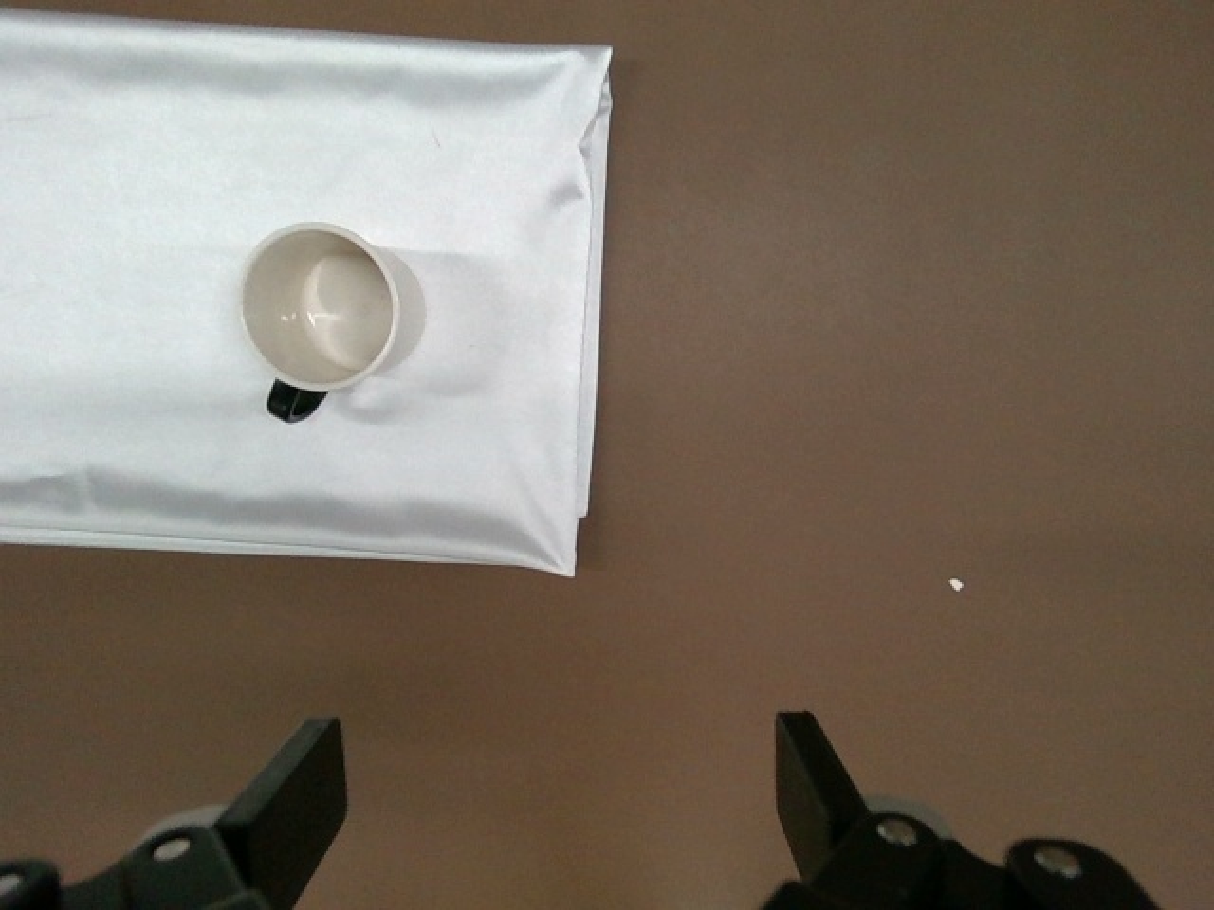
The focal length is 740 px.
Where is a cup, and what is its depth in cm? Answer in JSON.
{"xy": [331, 304], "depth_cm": 49.7}
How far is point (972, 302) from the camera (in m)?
0.505
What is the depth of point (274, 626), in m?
0.543
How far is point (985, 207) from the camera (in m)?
0.494
